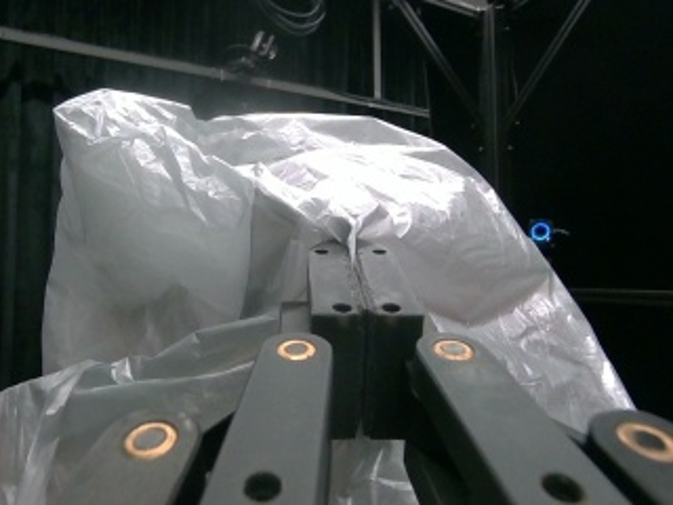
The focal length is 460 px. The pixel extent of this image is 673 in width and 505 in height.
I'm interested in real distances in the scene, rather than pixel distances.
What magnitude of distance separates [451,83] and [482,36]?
0.806 feet

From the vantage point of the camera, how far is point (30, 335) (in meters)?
1.712

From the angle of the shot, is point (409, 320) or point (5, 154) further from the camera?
point (5, 154)

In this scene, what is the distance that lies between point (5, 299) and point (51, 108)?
2.641 ft

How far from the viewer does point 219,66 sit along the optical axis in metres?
2.141

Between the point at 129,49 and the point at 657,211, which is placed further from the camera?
the point at 129,49

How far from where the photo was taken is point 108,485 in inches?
1.88

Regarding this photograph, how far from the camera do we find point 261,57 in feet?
6.842

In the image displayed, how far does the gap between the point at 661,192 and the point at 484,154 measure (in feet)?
1.816

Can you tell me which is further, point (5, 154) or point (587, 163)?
point (5, 154)

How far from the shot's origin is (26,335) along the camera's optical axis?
170.7 centimetres

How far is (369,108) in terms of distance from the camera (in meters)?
2.395

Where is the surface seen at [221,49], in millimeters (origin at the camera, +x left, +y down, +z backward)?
(554, -979, -2160)

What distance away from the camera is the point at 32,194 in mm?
1749

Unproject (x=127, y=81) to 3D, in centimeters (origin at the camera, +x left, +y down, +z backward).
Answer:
(91.7, -75.2, -192.9)

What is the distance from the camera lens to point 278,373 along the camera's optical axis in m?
0.066

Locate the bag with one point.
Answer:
(202,243)

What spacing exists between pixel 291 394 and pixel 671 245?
58.99 inches
